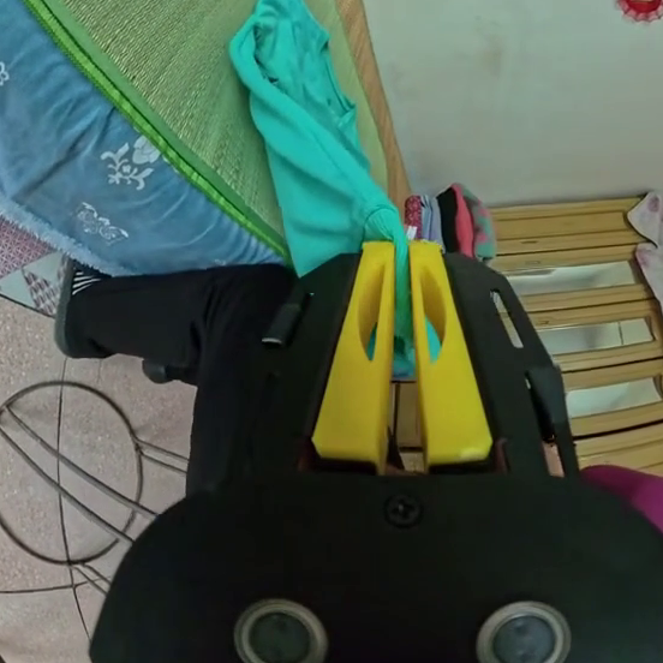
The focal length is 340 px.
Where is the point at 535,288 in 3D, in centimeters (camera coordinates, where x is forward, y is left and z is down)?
(244.6, -167.6, -30.0)

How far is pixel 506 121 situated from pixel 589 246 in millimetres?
1397

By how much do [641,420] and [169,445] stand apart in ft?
9.93

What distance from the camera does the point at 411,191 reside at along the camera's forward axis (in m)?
2.60

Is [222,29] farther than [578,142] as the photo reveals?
No

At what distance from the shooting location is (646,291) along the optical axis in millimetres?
2018

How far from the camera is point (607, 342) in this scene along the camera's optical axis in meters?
2.13

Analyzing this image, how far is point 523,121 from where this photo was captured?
1.69 m

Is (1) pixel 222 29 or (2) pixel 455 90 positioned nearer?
(1) pixel 222 29

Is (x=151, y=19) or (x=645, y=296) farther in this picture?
(x=645, y=296)

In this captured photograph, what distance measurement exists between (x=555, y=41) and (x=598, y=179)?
1531 mm

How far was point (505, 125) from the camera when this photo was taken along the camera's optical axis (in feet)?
5.76

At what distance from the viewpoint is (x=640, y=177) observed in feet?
6.17

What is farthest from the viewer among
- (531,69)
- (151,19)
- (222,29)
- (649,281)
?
(649,281)

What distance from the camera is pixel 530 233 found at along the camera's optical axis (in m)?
2.49

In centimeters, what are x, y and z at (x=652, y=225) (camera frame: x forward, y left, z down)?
(197.0, -281.4, -79.8)

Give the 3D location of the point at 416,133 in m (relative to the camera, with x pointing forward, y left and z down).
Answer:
(1.975, -0.545, -1.334)

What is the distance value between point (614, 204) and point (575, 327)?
128.0 centimetres

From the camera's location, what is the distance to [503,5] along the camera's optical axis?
0.95 metres

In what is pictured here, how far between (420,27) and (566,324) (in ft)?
7.88

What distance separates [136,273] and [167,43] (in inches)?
19.47

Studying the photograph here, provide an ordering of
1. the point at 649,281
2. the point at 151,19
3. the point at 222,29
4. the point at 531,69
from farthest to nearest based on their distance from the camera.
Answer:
the point at 649,281 → the point at 531,69 → the point at 222,29 → the point at 151,19

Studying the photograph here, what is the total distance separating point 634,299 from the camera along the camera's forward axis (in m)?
2.06
